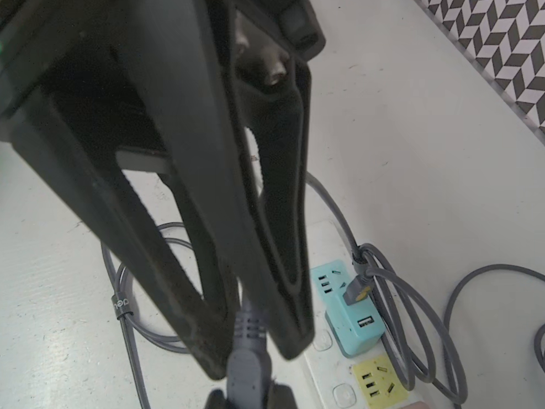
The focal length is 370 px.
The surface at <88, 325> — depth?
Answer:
33.0 centimetres or so.
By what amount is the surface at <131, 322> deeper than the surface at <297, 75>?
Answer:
The surface at <131, 322> is 21.2 centimetres farther back.
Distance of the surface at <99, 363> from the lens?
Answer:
I'd estimate 31.4 centimetres.
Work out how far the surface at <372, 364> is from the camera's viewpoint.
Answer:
It's about 33.1 centimetres away.
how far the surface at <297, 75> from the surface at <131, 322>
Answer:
About 29.0 centimetres.
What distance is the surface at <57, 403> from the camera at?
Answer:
The depth is 29.2 centimetres.
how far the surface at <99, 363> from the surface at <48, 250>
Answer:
The distance is about 12.7 centimetres.
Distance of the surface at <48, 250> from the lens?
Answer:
Estimated at 36.0 centimetres.
